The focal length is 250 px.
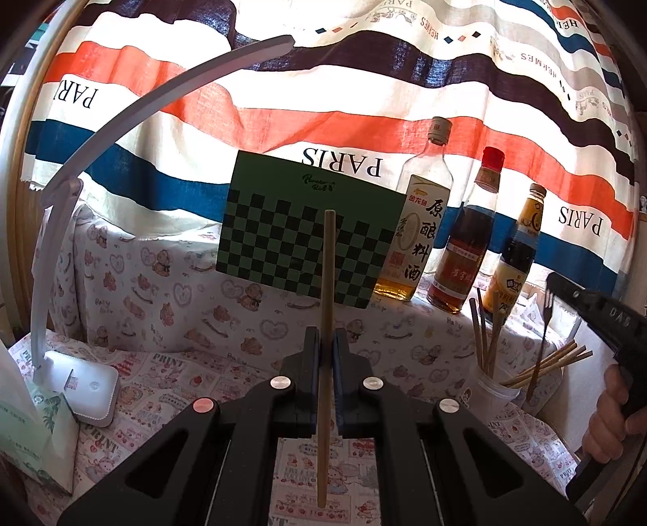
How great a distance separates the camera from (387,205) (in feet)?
0.76

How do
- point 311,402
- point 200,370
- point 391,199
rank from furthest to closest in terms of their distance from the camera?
point 200,370
point 391,199
point 311,402

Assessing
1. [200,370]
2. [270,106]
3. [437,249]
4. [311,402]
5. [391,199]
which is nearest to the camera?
[311,402]

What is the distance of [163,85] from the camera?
0.11m

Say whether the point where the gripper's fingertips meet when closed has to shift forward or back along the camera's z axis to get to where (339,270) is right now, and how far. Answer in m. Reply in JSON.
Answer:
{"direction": "forward", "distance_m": 0.124}

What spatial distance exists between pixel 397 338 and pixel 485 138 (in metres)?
0.34

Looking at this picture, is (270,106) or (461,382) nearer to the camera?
(270,106)

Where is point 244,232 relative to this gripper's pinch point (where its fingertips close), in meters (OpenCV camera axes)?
(-0.078, -0.073, 0.109)

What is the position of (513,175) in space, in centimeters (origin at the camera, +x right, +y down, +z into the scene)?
(30.4, -15.0, 28.7)

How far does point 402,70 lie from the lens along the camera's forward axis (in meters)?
0.25

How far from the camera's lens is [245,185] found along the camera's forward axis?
22.3 centimetres

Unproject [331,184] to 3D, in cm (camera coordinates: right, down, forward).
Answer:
(0.9, -8.0, 22.3)

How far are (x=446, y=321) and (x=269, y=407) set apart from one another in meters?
0.30

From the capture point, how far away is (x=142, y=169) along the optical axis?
24.8 centimetres

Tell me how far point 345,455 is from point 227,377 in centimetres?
17.8

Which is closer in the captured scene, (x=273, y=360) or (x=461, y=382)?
(x=273, y=360)

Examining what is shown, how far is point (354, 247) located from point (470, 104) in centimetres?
28.5

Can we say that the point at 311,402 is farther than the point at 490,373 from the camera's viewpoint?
No

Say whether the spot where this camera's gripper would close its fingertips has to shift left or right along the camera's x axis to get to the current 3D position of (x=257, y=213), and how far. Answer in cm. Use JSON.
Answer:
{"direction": "left", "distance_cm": 6.2}

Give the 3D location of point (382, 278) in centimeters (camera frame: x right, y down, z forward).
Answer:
(7.9, 1.0, 31.7)

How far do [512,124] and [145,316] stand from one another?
0.65m

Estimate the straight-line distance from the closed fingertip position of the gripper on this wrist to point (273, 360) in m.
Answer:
0.22

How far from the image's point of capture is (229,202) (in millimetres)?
229

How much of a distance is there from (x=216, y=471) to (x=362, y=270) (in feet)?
0.74

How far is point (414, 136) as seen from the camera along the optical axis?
326mm

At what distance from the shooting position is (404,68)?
9.79 inches

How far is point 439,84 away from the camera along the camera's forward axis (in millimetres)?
278
